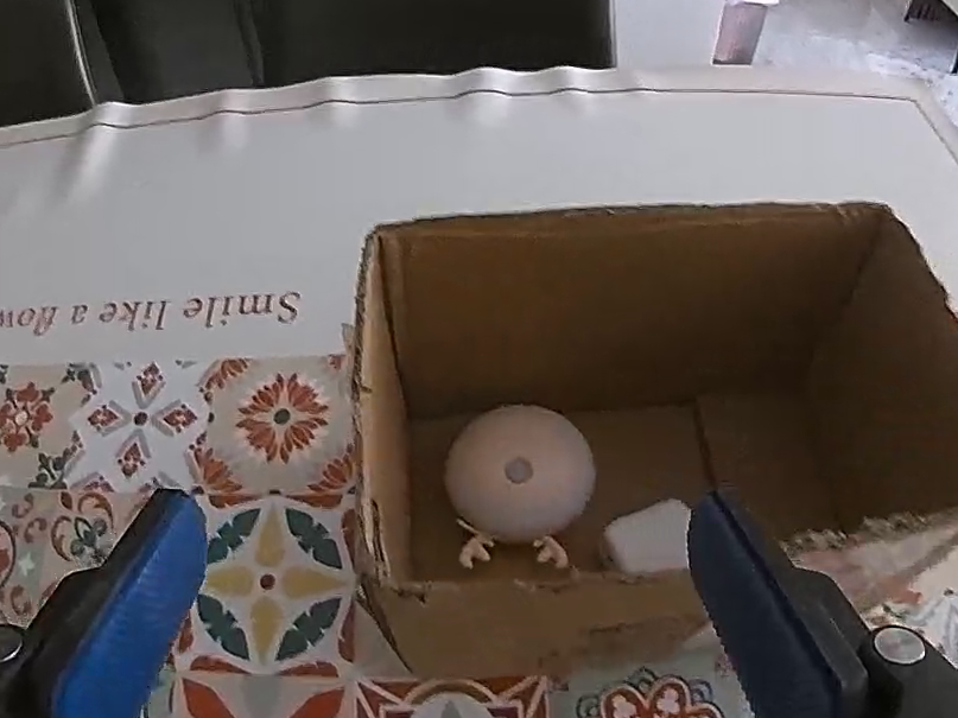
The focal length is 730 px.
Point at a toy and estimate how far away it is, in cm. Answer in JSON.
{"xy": [516, 475], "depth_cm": 33.0}
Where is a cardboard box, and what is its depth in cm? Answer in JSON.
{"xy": [787, 357], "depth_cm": 36.0}
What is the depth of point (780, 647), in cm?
7.7
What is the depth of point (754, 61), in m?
1.938
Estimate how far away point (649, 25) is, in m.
1.469
